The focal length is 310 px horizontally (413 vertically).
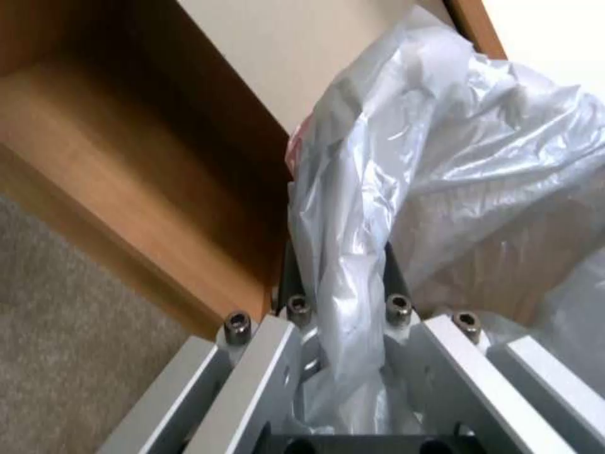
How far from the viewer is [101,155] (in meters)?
0.38

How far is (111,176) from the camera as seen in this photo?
1.236 feet

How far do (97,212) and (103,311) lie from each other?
3.70 inches

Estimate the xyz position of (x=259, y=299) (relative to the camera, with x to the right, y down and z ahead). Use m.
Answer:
(-0.067, 0.083, 0.468)

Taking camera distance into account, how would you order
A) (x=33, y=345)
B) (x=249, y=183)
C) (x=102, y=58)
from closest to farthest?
(x=33, y=345) → (x=102, y=58) → (x=249, y=183)

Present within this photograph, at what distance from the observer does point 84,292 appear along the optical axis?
363 mm

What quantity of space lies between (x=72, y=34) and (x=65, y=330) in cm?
29.0

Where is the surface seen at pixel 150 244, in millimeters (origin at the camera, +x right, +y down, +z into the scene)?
(-187, 17, 376)

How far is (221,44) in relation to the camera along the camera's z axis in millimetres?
244

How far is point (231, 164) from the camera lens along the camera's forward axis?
1.880 ft

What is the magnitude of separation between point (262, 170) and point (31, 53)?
14.32 inches

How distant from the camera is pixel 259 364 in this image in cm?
7.8

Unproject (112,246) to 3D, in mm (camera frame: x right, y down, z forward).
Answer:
(-229, 18, 365)

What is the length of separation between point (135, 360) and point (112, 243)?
112 millimetres

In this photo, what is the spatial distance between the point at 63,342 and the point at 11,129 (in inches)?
6.95

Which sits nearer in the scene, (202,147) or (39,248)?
(39,248)

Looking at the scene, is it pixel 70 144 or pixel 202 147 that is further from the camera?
pixel 202 147

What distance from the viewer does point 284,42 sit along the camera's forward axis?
0.24m

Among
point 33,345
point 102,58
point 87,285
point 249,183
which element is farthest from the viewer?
point 249,183

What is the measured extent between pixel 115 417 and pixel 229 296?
0.542ft

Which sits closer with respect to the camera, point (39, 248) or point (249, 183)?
point (39, 248)

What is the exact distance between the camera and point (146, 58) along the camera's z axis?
1.730ft

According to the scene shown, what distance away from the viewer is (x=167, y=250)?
38.9 cm
